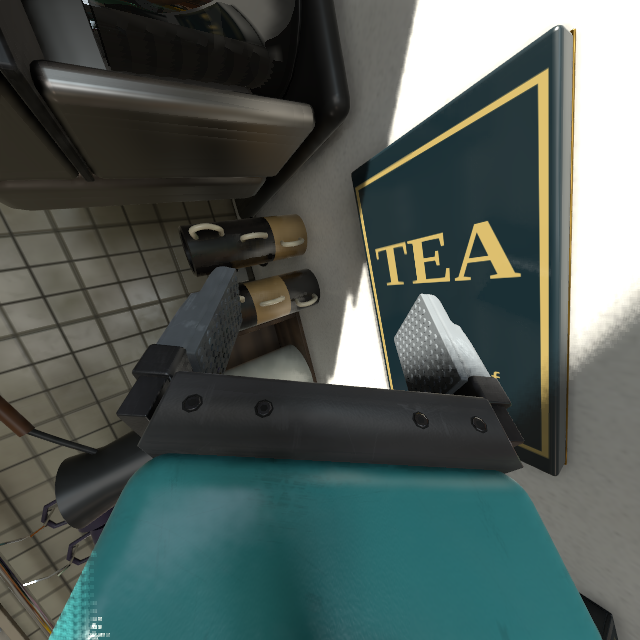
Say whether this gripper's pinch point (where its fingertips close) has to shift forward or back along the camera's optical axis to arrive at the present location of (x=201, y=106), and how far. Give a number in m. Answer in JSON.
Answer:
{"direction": "forward", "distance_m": 0.024}

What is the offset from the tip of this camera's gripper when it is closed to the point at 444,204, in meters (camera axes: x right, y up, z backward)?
(0.077, 0.068, -0.018)

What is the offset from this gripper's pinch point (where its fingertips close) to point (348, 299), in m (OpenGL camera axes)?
(0.033, 0.019, -0.162)

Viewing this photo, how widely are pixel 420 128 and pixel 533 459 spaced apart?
22.8 centimetres

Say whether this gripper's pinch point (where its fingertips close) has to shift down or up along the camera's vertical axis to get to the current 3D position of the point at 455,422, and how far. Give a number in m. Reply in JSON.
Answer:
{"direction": "down", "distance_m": 0.036}

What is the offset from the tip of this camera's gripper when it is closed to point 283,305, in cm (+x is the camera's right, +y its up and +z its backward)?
(-5.3, 1.3, -18.5)

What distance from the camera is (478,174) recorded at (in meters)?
0.13

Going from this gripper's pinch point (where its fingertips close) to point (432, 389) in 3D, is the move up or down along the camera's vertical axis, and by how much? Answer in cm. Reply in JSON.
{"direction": "down", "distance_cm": 3.8}

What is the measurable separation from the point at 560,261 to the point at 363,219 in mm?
138

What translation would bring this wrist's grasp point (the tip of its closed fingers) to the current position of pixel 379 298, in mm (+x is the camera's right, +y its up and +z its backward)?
(54, 14, -92)

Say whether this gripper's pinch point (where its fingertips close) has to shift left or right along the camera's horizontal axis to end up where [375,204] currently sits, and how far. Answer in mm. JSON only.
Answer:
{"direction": "right", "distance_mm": 43}

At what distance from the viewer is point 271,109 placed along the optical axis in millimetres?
179

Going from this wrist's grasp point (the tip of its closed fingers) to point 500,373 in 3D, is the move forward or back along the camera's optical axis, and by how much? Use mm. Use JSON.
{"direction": "forward", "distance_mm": 22}

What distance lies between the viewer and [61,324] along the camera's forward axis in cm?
41.0

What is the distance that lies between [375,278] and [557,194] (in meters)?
0.13

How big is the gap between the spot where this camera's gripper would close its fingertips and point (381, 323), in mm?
117

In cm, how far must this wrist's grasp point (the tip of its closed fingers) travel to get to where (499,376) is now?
12.7

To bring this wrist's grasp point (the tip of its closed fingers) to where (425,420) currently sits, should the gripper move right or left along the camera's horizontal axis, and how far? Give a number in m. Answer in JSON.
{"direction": "right", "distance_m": 0.026}

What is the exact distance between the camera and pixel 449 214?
0.15 metres

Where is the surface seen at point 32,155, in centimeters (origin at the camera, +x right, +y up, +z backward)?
(-19.5, 11.2, -15.7)
